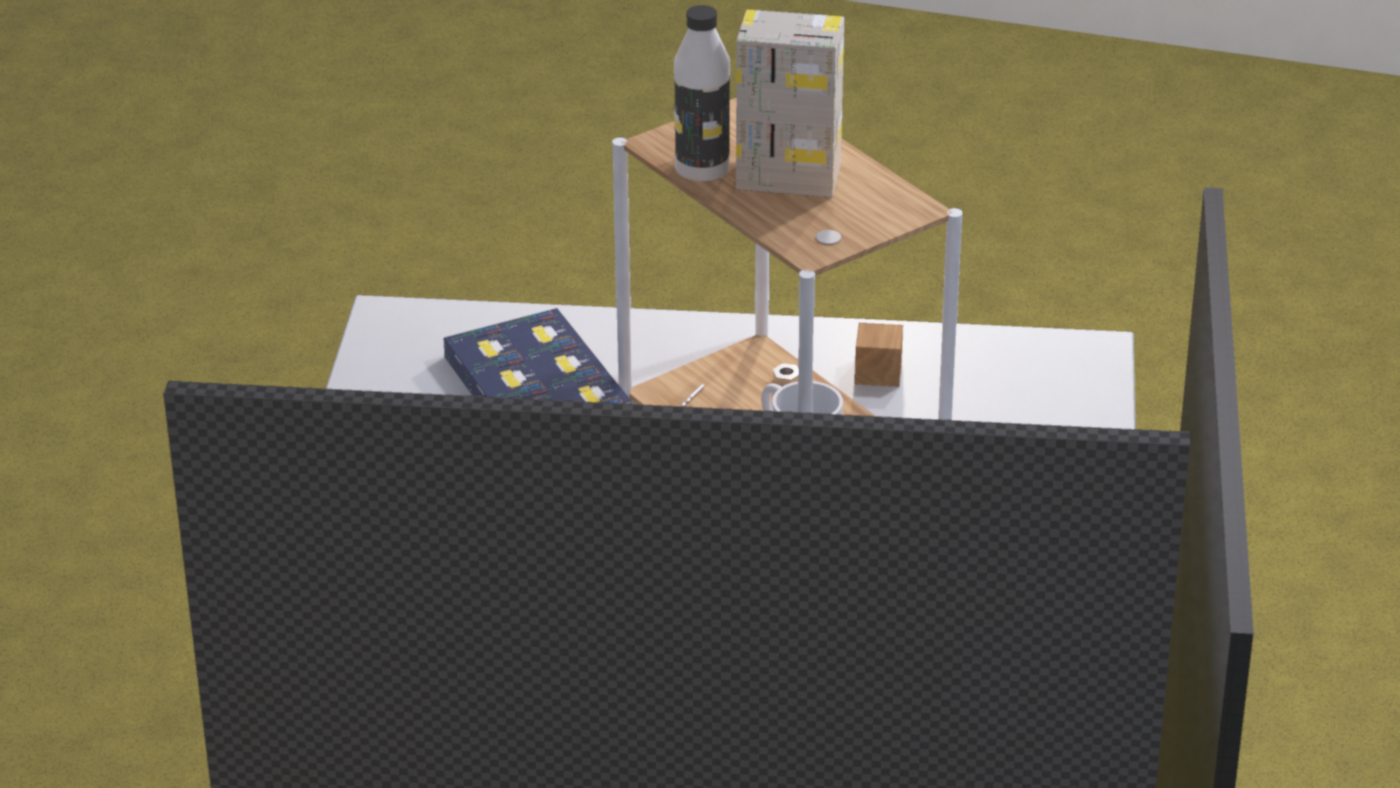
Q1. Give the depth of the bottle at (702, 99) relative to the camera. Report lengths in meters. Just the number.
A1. 3.21

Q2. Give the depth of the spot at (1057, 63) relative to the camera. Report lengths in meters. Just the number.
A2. 5.77

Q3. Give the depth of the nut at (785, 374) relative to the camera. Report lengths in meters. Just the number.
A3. 3.51

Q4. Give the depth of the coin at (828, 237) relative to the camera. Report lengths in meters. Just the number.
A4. 3.17

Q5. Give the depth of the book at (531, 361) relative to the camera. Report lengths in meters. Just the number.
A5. 3.51

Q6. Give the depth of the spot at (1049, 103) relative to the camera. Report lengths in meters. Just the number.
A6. 5.65

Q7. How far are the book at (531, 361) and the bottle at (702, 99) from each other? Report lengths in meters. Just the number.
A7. 0.43

